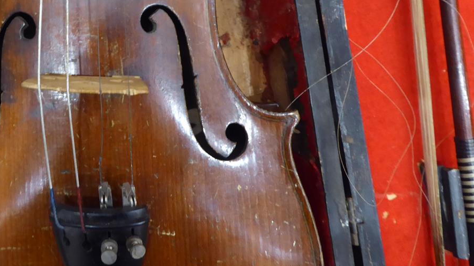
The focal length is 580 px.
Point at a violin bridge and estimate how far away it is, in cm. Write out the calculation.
Pixel: (90, 84)
Edges: (21, 83), (147, 86)
Size in pixels = √((147 - 21)² + (86 - 83)²) = 126 px
Physical size ≈ 5.2 cm
Distance = focal length × physical size / size in pixels = 580 × 5.2 / 126 = 23.9 cm
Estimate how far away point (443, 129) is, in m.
0.326
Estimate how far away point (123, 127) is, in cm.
24.7
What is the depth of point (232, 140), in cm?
25.0
